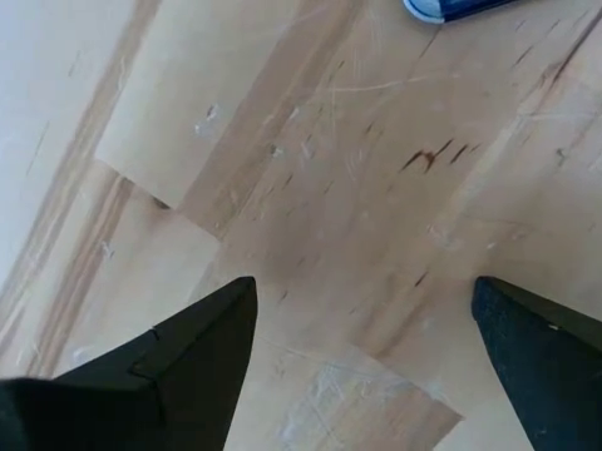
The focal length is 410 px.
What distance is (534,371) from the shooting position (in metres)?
0.078

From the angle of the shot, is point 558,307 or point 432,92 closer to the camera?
point 558,307

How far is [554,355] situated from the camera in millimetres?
71

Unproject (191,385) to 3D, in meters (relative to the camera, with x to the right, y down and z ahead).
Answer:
(-0.018, 0.027, 0.069)

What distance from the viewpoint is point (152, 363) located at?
63 millimetres

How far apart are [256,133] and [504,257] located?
0.076 meters

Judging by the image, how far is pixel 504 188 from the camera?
102 mm

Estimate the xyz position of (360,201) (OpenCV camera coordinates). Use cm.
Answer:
(1.7, -0.7, 11.1)

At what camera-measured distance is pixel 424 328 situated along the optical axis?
0.117 m

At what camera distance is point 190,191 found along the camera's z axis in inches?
4.80

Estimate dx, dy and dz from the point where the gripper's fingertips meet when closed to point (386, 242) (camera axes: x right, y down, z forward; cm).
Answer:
(0.5, -1.4, 0.5)

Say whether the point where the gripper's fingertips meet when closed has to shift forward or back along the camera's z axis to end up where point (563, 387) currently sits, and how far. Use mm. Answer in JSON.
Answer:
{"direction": "back", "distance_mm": 39}

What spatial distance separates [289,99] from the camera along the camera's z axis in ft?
0.357

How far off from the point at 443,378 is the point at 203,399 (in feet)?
0.253

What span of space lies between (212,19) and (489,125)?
7.7cm

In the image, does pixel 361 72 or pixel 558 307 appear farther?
pixel 361 72

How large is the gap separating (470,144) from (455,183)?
0.035 ft

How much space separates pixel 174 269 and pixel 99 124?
4.8 cm

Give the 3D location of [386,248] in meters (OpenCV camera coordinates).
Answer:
(0.024, 0.007, 0.113)

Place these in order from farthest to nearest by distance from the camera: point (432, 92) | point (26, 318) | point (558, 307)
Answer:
point (26, 318)
point (432, 92)
point (558, 307)

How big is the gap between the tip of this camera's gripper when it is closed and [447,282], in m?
0.022

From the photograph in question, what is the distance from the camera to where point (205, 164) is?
0.119m

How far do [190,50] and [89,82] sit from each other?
0.105 feet

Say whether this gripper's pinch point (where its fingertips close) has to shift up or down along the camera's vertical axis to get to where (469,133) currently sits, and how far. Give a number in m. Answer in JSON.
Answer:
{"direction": "up", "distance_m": 0.043}

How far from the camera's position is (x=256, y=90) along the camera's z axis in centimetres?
11.0

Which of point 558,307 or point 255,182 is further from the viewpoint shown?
point 255,182

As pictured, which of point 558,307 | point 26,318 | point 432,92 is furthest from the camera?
point 26,318
